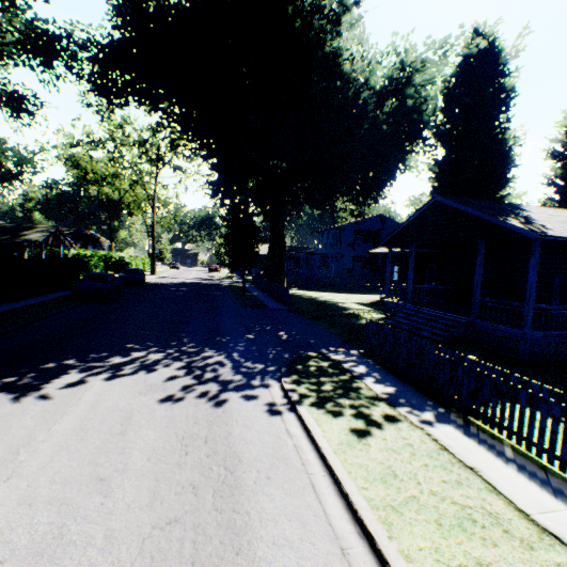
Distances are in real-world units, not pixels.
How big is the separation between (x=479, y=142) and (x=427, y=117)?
13.3 ft

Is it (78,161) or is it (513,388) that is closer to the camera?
(513,388)

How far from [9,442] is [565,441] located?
28.4ft

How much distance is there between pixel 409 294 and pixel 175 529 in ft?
58.5

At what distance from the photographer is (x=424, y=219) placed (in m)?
18.3

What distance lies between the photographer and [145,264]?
2402 inches

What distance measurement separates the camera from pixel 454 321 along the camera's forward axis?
15.8m

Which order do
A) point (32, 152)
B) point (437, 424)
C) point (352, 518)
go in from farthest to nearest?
point (32, 152), point (437, 424), point (352, 518)

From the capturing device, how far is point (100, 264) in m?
34.9

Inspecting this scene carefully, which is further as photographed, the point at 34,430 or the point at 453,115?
the point at 453,115

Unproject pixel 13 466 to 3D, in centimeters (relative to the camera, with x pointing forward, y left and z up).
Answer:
(477, 379, -257)

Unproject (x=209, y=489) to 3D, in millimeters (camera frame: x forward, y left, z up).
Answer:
(4505, 982, -2759)

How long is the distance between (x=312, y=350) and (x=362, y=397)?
4.21 m

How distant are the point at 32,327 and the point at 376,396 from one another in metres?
13.2

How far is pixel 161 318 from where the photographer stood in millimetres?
16513

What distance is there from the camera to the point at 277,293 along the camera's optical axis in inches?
1073

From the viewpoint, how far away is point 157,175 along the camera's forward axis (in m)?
47.8

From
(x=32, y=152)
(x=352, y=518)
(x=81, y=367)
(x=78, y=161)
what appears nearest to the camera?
(x=352, y=518)

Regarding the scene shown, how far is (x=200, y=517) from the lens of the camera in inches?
158

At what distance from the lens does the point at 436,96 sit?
73.5ft

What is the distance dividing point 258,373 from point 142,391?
2.97 metres

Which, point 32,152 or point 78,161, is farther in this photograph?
point 78,161

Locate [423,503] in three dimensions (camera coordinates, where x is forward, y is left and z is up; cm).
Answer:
(429, -179, -282)
